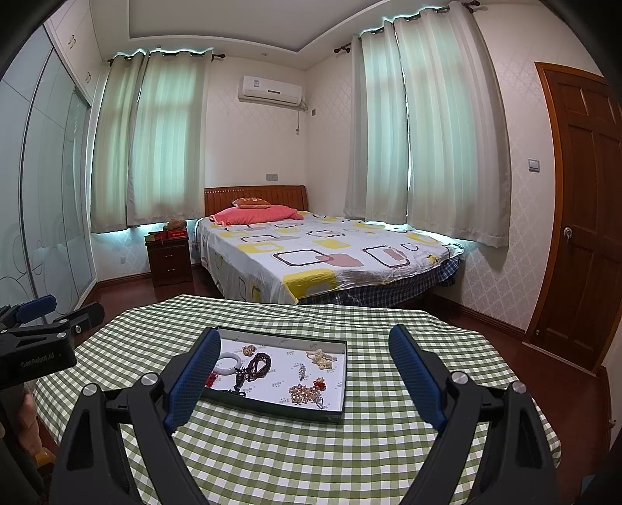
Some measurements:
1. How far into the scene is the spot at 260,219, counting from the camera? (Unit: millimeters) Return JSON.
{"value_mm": 2340}
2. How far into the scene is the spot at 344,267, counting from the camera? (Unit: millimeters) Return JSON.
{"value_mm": 962}
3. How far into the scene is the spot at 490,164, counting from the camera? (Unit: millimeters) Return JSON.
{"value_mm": 1096}
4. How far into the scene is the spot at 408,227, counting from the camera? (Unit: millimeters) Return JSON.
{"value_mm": 1916}
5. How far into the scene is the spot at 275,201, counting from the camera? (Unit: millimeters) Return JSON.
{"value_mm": 2964}
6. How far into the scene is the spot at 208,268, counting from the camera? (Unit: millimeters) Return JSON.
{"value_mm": 1966}
